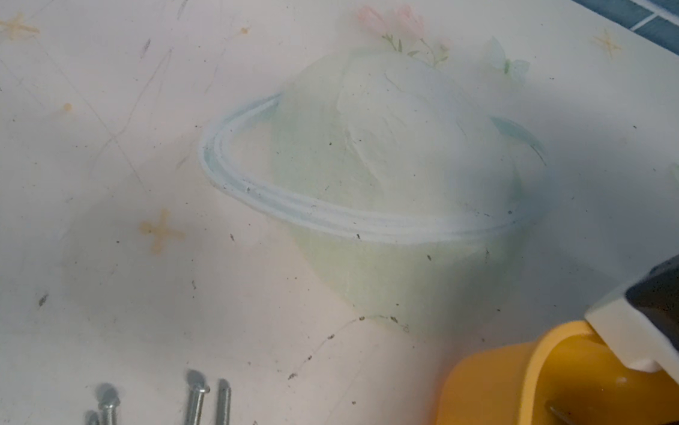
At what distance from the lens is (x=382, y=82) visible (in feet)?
1.013

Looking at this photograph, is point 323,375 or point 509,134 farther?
point 509,134

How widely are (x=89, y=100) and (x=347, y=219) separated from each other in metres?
0.163

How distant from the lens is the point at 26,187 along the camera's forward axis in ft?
0.549

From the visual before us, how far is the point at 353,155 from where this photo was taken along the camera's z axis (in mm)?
274

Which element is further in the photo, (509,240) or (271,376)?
(509,240)

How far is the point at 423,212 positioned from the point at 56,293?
0.732 ft

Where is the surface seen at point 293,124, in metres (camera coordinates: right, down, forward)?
(-0.031, -0.052, 0.258)

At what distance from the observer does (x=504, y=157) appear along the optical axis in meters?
0.344

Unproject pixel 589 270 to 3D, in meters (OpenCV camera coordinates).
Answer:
(0.174, 0.039, 0.348)

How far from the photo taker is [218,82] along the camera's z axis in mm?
240

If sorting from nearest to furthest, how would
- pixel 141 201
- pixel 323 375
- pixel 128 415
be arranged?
pixel 128 415 → pixel 141 201 → pixel 323 375

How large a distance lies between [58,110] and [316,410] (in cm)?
20.0

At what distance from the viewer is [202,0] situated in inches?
9.97

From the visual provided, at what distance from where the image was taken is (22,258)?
0.520ft

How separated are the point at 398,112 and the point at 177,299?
0.198 metres

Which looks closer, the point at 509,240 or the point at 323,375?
the point at 323,375

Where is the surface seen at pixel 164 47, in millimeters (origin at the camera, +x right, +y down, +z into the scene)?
(-107, -95, 229)

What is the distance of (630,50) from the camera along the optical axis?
489mm

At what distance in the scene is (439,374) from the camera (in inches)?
10.02

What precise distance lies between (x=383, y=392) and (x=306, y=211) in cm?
10.2

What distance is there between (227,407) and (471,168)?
0.754 ft

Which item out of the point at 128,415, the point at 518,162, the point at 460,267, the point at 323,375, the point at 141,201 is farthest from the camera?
the point at 518,162
